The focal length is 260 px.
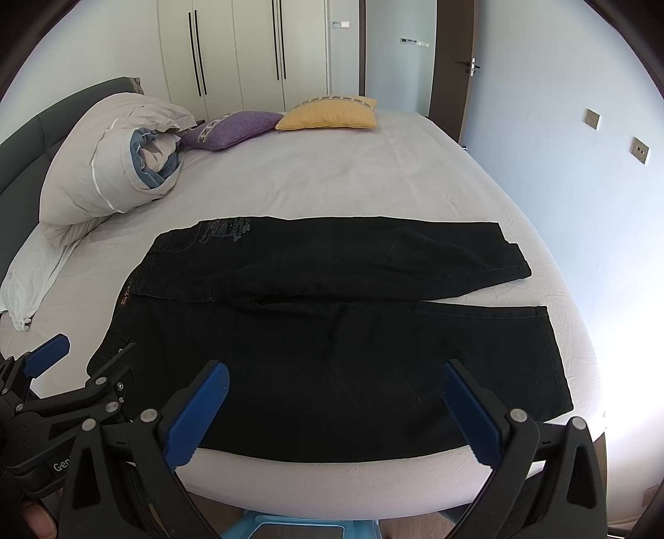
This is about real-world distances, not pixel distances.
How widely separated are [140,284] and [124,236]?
0.783 feet

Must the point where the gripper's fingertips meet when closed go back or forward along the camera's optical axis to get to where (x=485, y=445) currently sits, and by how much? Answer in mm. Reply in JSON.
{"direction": "back", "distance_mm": 61}

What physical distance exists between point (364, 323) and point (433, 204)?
1.117ft

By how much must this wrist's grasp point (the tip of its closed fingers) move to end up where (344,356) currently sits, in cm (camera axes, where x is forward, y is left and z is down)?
(16.6, -1.7, 4.6)

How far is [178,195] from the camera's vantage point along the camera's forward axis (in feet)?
1.84

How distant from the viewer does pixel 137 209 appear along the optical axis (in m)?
0.55

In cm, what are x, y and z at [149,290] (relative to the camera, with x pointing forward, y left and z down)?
(36.2, 31.3, 0.6)

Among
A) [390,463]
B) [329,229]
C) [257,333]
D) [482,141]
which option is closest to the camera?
[390,463]

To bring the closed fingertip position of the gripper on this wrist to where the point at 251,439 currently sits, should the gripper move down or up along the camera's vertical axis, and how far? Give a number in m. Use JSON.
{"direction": "down", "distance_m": 0.130}

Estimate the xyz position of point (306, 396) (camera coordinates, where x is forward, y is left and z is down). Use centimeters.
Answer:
(26.5, 2.6, 12.1)

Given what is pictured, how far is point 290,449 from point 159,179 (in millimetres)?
736

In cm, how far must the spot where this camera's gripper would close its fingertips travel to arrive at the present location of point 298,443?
16.8

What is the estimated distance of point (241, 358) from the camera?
0.30 metres

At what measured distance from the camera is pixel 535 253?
0.42m

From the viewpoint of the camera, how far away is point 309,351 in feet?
0.99

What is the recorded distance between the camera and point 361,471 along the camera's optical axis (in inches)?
8.59

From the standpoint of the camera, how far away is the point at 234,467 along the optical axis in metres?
0.21

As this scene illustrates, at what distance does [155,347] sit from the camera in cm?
29.5

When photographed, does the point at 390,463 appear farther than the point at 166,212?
No

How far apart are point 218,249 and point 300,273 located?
16.4 centimetres

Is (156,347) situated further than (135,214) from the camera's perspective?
No

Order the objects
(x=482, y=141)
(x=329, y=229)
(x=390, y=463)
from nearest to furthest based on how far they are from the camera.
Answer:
(x=390, y=463) < (x=329, y=229) < (x=482, y=141)

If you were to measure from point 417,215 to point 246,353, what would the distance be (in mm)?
404

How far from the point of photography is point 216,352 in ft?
0.99

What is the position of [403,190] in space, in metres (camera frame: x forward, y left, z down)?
(0.535, -0.169, -0.221)

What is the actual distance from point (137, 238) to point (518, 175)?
2.09 m
